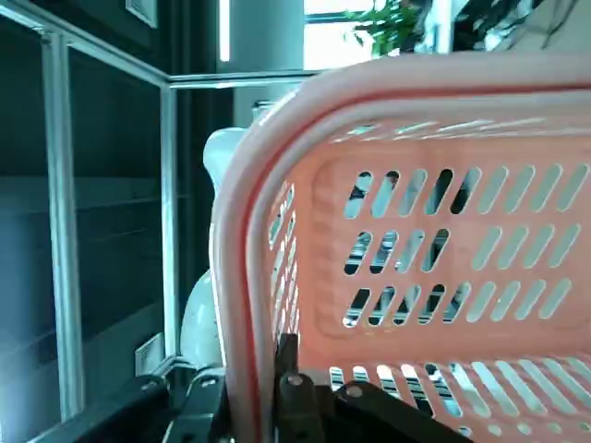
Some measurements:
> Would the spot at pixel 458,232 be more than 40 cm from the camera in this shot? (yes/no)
no
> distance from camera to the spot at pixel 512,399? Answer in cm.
23.0 cm
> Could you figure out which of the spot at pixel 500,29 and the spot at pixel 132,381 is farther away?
the spot at pixel 500,29
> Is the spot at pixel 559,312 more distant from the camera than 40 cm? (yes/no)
no
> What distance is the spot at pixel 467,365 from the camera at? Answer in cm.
26.2 cm
